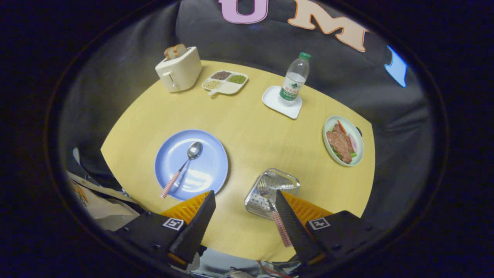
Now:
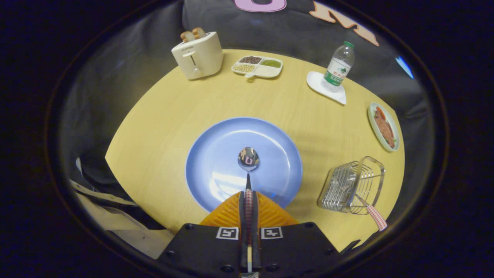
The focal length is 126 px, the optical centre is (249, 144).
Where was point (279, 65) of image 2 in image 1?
[243, 80]
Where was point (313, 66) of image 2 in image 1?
[279, 79]
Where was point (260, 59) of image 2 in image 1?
[229, 75]
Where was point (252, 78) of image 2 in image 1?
[215, 94]
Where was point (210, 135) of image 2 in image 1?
[172, 142]
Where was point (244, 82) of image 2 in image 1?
[208, 98]
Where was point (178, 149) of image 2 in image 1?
[153, 150]
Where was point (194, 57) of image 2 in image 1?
[171, 75]
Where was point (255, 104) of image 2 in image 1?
[211, 118]
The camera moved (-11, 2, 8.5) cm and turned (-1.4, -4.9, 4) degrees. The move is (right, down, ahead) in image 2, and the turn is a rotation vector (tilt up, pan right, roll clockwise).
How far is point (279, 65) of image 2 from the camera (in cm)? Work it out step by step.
Same point in image 1: (243, 80)
Lens distortion: too large to triangulate
Estimated depth ≈ 35.1 cm
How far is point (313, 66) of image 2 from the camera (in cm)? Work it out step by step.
Same point in image 1: (279, 79)
Lens distortion: too large to triangulate
Estimated depth ≈ 37.7 cm
